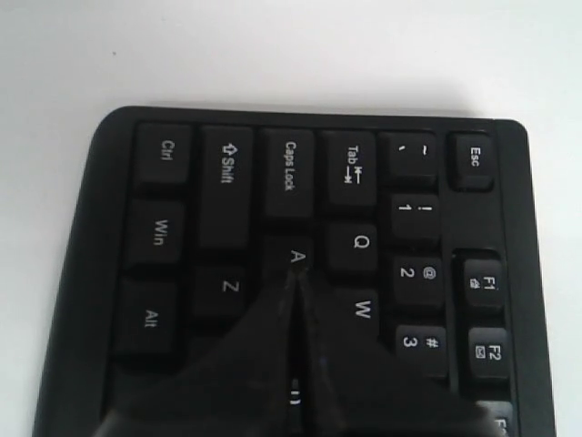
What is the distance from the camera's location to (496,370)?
0.416 ft

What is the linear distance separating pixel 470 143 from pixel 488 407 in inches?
3.04

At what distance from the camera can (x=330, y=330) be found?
3.27 inches

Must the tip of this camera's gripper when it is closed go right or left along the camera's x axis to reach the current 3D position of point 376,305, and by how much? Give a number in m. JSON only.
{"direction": "right", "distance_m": 0.023}

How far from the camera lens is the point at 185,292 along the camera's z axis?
129 millimetres

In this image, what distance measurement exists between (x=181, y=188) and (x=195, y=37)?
0.065 metres

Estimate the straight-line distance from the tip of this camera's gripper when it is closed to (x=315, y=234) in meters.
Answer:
0.028

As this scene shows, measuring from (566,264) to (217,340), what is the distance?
4.69 inches

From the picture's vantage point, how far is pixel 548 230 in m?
0.156

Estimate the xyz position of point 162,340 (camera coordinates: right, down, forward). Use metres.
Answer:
(-0.036, 0.039, 0.125)

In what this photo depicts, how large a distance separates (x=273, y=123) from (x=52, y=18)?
9.3 cm

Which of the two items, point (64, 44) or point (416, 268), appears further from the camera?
point (64, 44)

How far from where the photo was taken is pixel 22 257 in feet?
0.476

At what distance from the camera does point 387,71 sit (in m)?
0.168

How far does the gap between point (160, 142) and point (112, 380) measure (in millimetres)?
69

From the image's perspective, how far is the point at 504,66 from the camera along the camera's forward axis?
0.170 metres

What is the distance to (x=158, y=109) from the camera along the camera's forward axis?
0.146 m

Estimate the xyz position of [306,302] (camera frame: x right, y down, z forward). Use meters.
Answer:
(0.004, 0.022, 0.095)

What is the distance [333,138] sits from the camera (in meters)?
0.141

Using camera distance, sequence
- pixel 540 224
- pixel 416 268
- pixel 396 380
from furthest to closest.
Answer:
pixel 540 224, pixel 416 268, pixel 396 380

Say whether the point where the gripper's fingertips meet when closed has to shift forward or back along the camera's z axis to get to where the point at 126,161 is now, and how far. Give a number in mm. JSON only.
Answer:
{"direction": "forward", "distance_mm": 20}

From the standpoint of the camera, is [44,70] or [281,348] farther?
[44,70]

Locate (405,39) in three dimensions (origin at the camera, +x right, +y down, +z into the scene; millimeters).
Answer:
(43, -61, 171)

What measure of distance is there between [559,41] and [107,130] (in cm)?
16.9

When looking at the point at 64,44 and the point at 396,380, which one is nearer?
the point at 396,380

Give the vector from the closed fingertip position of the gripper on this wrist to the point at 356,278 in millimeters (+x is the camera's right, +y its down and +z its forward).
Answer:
(18, -11, 12)

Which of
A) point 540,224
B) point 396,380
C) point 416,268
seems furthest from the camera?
point 540,224
